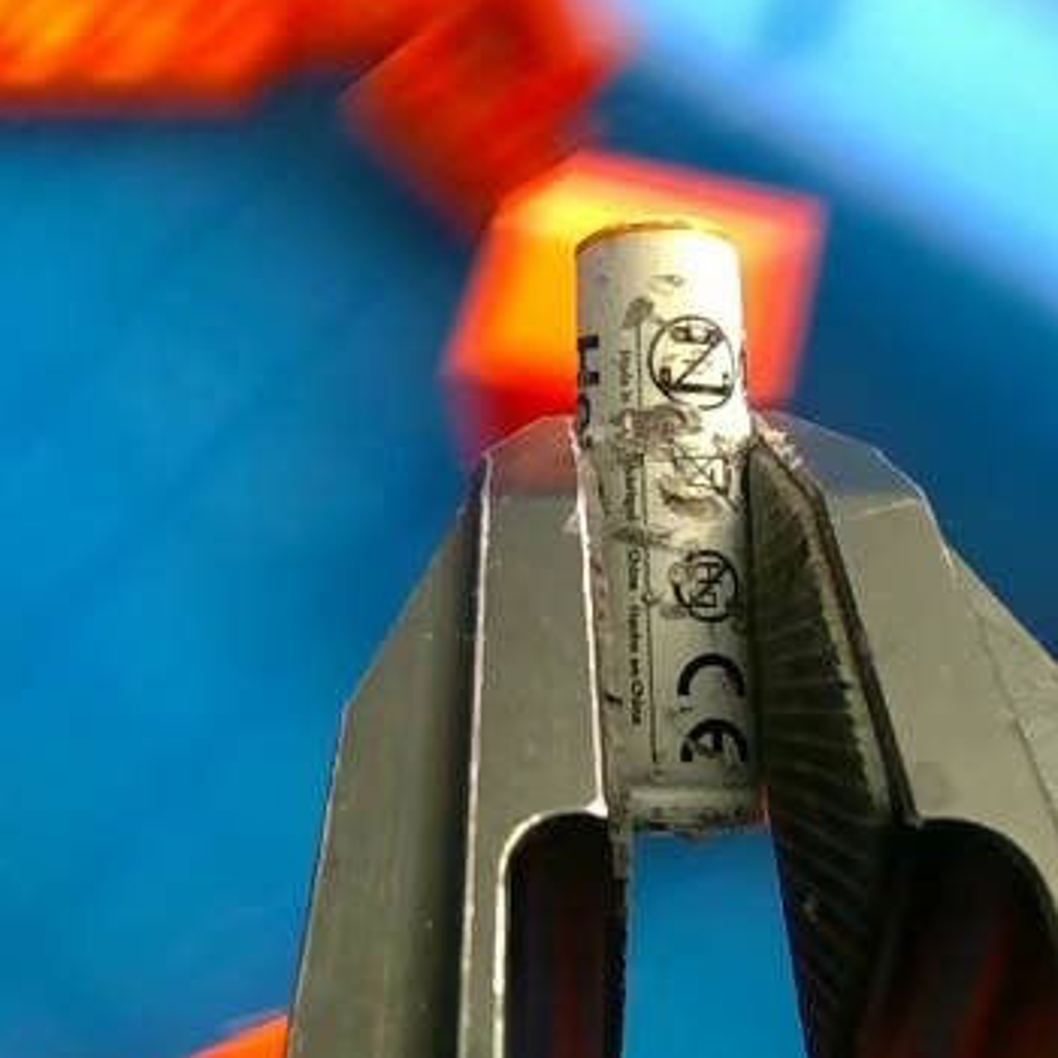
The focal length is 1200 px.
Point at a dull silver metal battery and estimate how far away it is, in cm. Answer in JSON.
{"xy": [663, 527], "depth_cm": 9.0}
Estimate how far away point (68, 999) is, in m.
0.13
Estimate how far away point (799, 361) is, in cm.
16.0
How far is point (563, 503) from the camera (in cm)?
8.0
